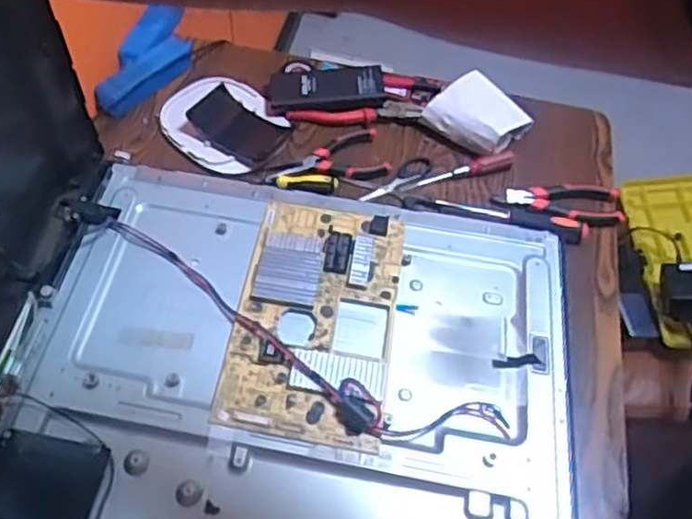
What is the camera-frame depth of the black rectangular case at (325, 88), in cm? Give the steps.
Opposite edges: (266, 94), (384, 85)
Physical size across the line of sight ≈ 16.4 cm
Apparent size = √((384 − 266)² + (94 − 85)²) = 118 px
Focal length ≈ 710 px
Distance = focal length × physical size ÷ apparent size = 710 × 16.4 ÷ 118 = 98.7 cm
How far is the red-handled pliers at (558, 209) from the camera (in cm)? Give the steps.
Opposite edges: (492, 201), (621, 210)
Physical size across the line of sight ≈ 15.8 cm
Apparent size = √((621 − 492)² + (210 − 201)²) = 129 px
Distance = focal length × physical size ÷ apparent size = 710 × 15.8 ÷ 129 = 87.0 cm
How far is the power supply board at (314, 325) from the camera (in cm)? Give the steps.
Opposite edges: (339, 210), (297, 441)
Physical size across the line of sight ≈ 25.4 cm
Apparent size = √((339 − 297)² + (441 − 210)²) = 235 px
Distance = focal length × physical size ÷ apparent size = 710 × 25.4 ÷ 235 = 76.7 cm
